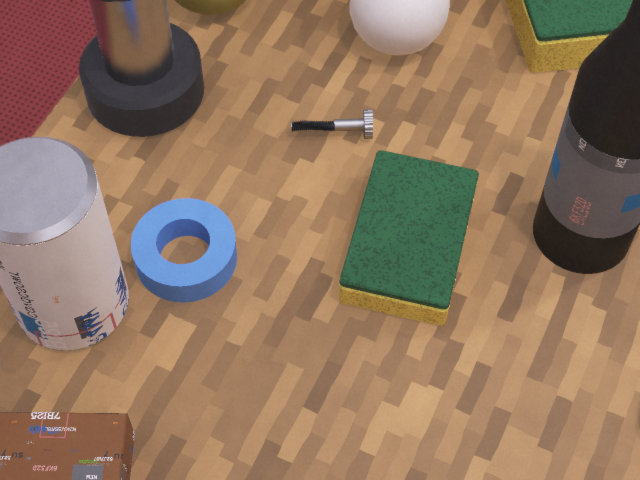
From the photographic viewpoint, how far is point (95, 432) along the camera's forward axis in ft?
1.901

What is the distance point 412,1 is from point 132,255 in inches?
9.49

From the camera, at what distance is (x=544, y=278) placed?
66.6cm

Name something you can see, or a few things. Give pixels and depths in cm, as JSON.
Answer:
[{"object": "bolt", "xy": [340, 124], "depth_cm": 71.3}]

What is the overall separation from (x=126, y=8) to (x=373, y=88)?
18.3 centimetres

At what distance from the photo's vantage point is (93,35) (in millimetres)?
1719

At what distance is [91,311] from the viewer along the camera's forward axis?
0.609 metres

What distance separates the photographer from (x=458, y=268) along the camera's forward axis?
67.0 cm

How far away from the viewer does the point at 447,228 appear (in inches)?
25.73

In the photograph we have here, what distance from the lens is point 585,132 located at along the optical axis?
573mm

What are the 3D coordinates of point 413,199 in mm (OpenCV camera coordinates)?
(56, -24, 665)

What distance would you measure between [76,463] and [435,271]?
225 mm

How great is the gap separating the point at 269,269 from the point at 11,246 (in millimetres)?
176

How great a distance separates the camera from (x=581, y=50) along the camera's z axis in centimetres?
73.9

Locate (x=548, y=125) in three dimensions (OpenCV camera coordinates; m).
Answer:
(0.150, -0.075, 0.729)

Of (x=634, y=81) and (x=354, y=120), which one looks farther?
(x=354, y=120)

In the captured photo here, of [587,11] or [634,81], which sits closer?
[634,81]

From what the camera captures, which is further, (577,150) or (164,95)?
(164,95)
